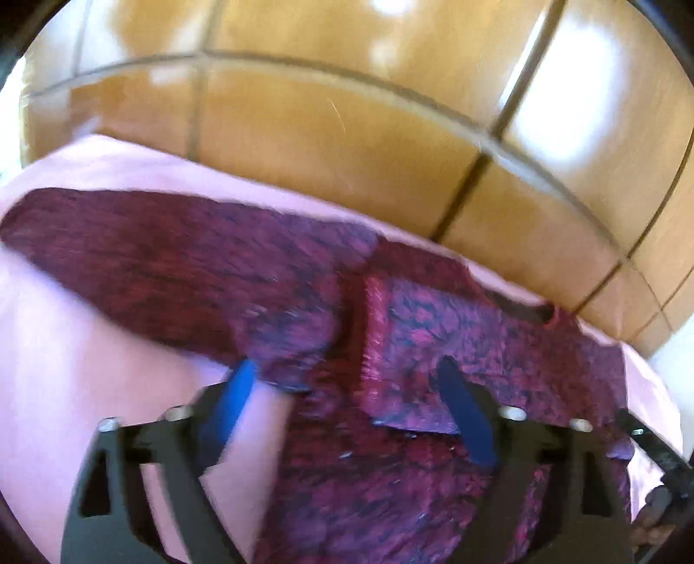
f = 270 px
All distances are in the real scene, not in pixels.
The distance of point (x=494, y=458) from point (x=424, y=362) is about 93 millimeters.
The distance of point (x=244, y=116) from point (x=346, y=448) is about 381 millimeters.
The distance of point (x=574, y=253) from point (x=417, y=371) is about 408 millimeters.
Point (x=244, y=116) appears at a camera distance of 284 millimeters.
